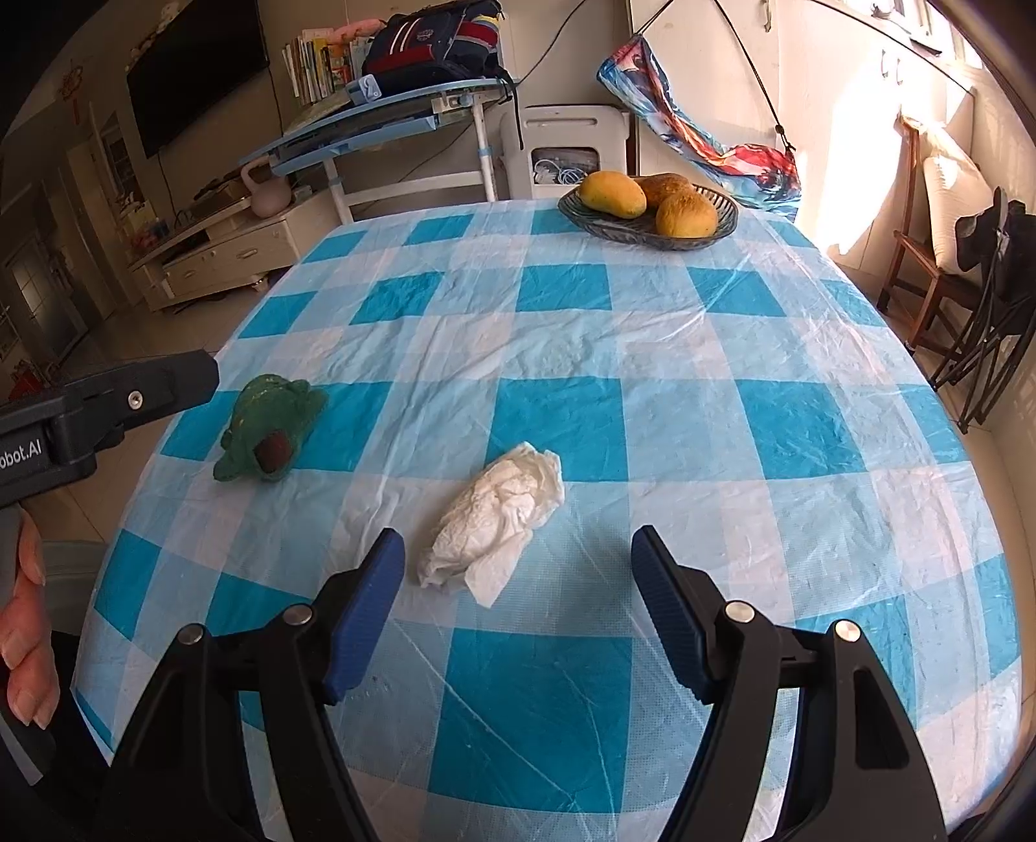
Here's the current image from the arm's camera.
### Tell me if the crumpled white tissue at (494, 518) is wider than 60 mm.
No.

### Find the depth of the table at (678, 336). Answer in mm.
Roughly 188 mm.

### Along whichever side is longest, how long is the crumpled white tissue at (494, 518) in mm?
Roughly 54 mm.

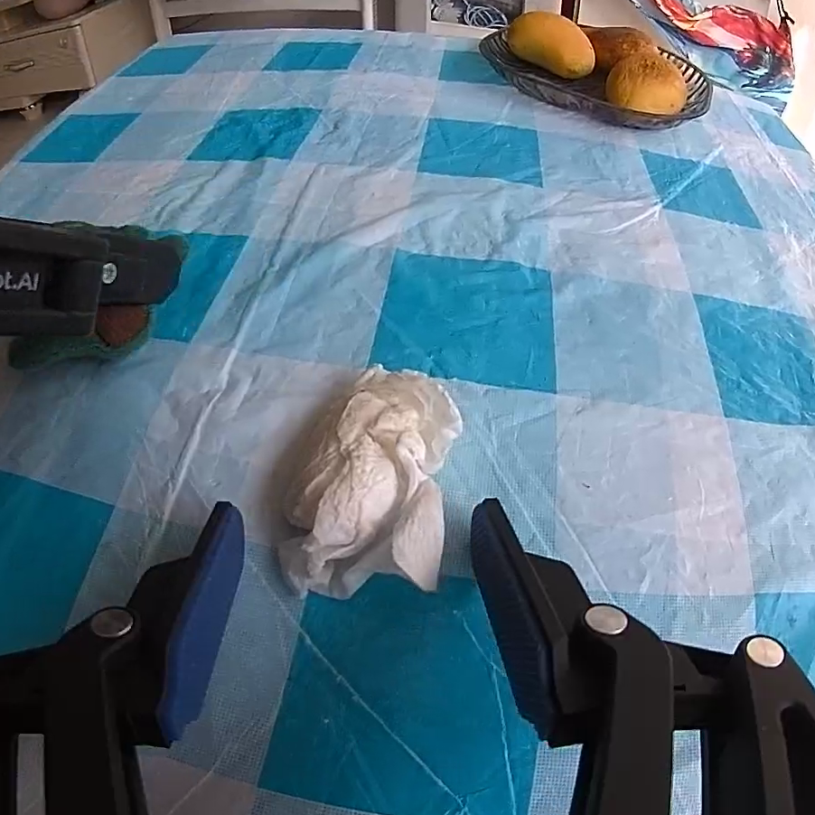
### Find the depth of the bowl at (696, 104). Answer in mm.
Roughly 242 mm.

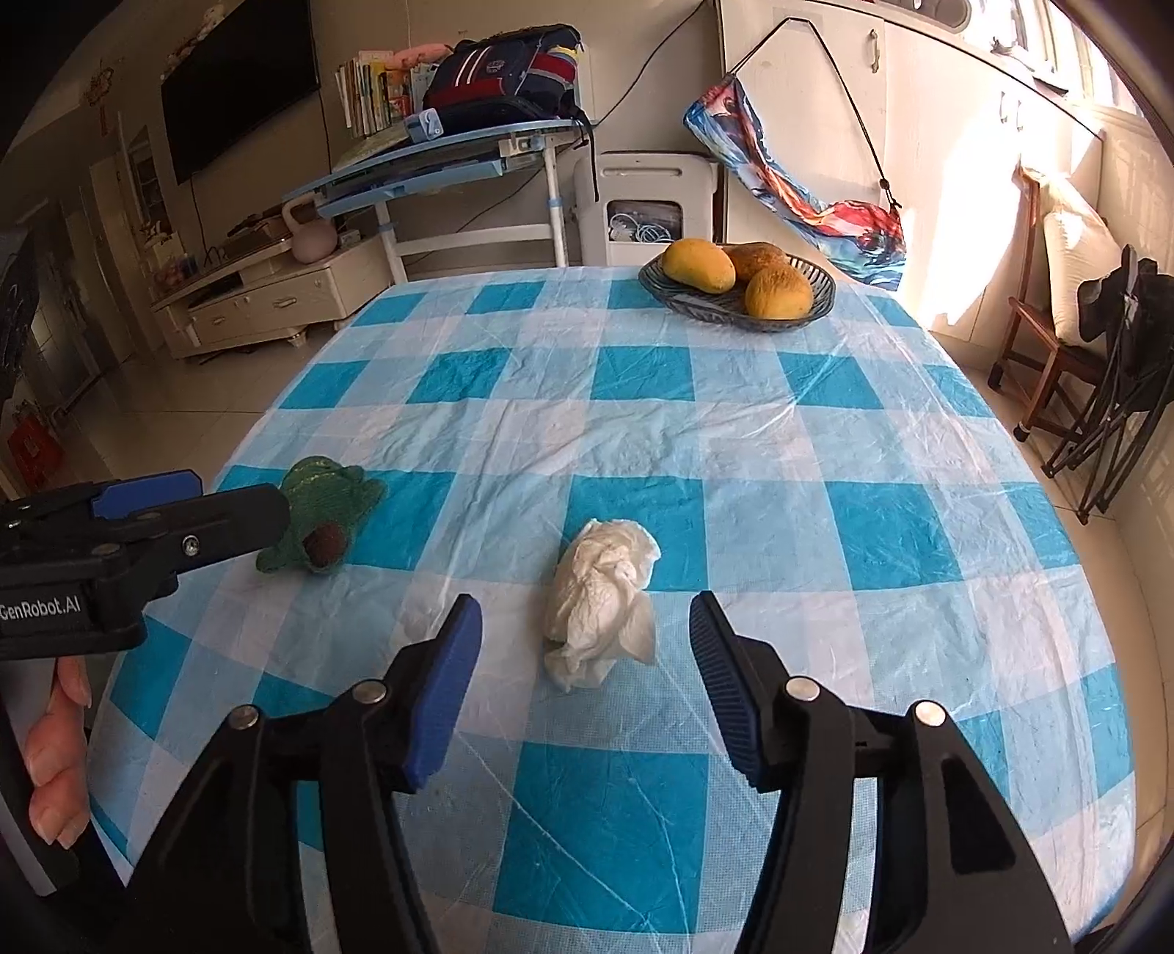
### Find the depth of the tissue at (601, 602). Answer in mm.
Roughly 129 mm.

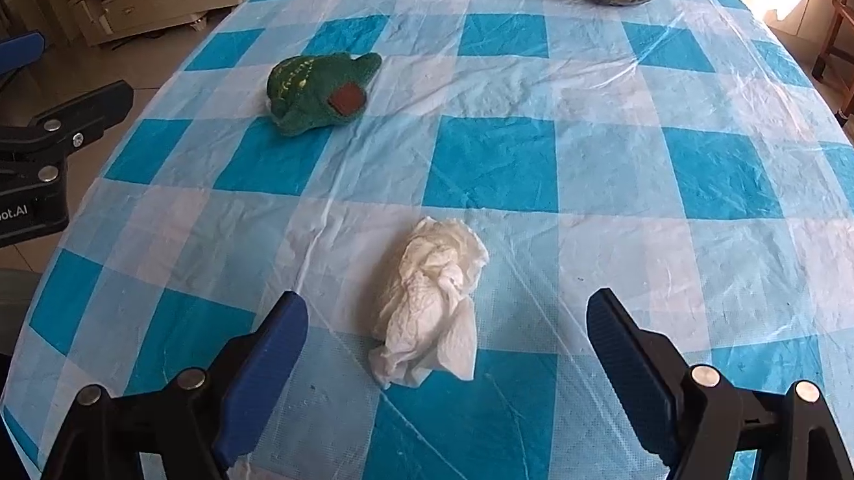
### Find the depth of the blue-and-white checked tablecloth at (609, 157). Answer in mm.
Roughly 167 mm.

